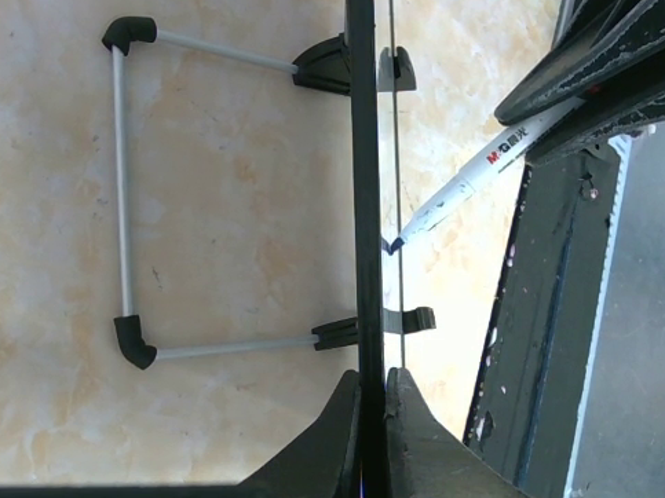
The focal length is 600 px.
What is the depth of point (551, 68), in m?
0.18
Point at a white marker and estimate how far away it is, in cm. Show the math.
Pixel: (519, 135)
Opposite edges: (399, 235), (567, 99)
Apparent span = sqrt((567 - 399)**2 + (235 - 99)**2) = 216 px
Real span ~ 7.0 cm
Depth = focal length * real span / apparent span = 600 * 7.0 / 216 = 19.4 cm
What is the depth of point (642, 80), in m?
0.16
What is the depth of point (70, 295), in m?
0.25
